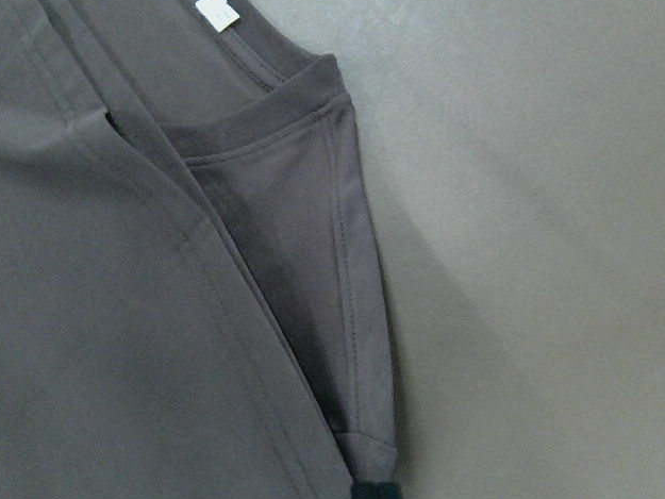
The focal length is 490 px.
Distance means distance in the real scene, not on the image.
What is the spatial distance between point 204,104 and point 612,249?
0.597 feet

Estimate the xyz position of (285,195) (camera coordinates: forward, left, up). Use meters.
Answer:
(0.216, 0.021, 0.024)

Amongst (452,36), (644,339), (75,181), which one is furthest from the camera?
(75,181)

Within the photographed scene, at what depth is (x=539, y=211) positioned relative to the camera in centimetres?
19.2

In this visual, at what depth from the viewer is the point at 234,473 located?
20.5 centimetres

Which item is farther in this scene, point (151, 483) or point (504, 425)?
point (151, 483)

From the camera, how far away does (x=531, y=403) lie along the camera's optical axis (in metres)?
0.187

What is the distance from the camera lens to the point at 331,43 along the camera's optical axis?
215 millimetres

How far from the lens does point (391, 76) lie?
208 mm

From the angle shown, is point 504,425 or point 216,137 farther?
point 216,137

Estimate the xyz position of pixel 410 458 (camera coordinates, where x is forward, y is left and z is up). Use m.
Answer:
(0.194, -0.031, -0.082)

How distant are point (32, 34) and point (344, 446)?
0.247 m

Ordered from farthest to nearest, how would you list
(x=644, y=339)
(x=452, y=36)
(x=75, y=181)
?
(x=75, y=181)
(x=452, y=36)
(x=644, y=339)

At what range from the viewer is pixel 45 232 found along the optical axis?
0.243 m

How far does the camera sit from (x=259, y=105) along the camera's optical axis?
217 mm

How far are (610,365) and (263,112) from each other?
0.173 metres

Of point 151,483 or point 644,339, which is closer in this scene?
point 644,339

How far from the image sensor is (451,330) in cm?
19.5

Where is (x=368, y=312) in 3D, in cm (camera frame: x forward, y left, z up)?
(20.0, -1.5, -2.6)

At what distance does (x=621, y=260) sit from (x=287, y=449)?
148 millimetres

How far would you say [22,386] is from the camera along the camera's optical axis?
0.241 metres

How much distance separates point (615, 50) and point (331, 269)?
0.142 m

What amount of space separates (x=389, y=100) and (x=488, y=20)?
2.02 inches
